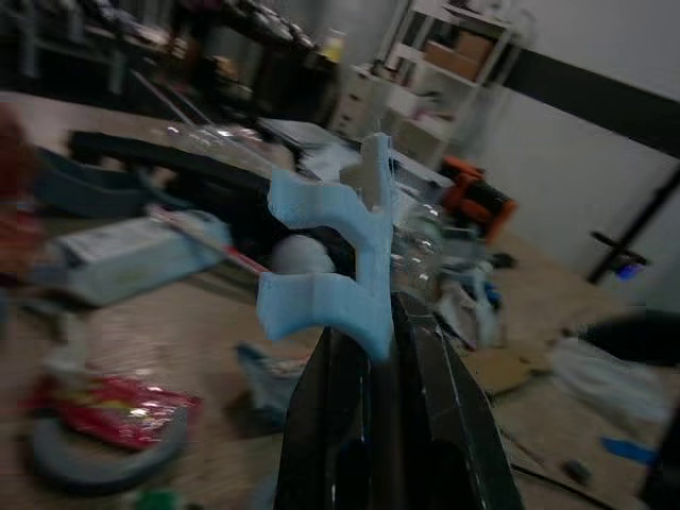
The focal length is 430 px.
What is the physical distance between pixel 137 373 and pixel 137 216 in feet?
0.552

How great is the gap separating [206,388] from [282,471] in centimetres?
20.9

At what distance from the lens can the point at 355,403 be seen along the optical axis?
0.069 meters

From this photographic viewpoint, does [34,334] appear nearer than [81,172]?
Yes

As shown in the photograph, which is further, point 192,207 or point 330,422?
point 192,207

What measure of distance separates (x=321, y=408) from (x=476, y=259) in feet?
1.761

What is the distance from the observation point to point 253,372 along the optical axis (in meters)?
0.255

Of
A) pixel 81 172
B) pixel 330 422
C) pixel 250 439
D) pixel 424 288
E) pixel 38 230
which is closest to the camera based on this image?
pixel 330 422

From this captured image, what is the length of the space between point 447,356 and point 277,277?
0.033 metres

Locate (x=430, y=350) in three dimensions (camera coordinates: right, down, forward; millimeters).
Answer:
(15, 18, 78)

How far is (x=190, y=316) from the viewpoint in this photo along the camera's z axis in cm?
30.1

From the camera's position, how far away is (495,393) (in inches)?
14.29

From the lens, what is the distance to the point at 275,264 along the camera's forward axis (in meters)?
0.357

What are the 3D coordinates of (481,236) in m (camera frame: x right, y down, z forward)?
(0.226, -0.024, 0.717)

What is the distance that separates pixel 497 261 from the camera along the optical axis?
658 millimetres

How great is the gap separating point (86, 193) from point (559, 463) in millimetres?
413

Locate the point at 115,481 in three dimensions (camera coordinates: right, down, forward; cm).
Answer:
(-9.8, 9.9, 18.1)

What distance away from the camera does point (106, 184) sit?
14.12 inches

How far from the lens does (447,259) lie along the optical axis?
53.6cm

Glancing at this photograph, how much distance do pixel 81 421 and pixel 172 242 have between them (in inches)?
5.97

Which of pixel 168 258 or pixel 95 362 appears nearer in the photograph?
pixel 95 362

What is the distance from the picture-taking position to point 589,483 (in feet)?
1.027

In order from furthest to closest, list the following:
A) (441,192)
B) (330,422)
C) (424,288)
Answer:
(441,192) > (424,288) > (330,422)
